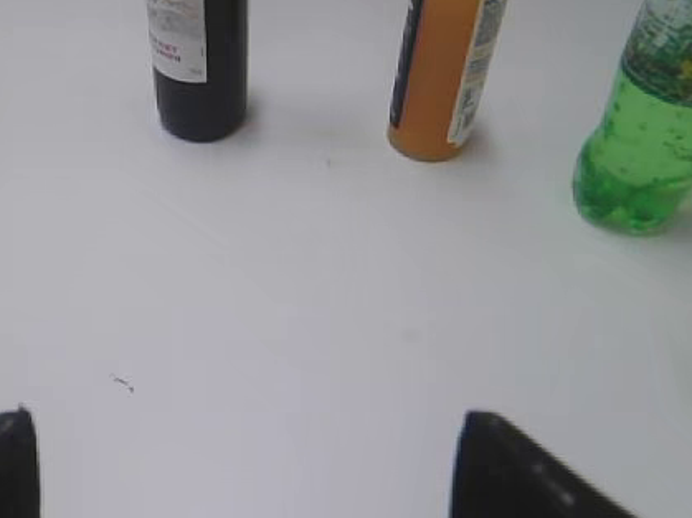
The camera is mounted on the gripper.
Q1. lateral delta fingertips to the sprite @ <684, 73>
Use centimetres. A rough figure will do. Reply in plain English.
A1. The left/right displacement of the sprite @ <684, 73> relative to the tool tip is 20cm right.

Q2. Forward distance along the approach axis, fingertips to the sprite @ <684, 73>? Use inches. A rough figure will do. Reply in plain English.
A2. The axial distance from the jaws to the sprite @ <684, 73> is 10in.

